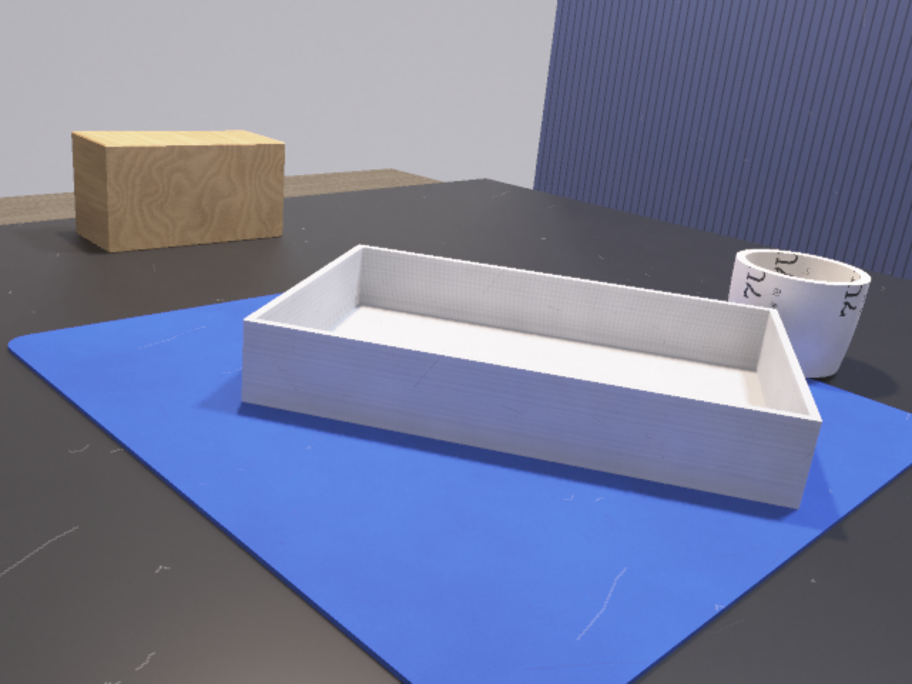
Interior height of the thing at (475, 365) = 1.2 inches
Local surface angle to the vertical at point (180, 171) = 0°
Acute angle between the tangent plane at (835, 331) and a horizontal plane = 86°
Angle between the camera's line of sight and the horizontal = 20°
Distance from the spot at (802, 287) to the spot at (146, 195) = 14.2 inches
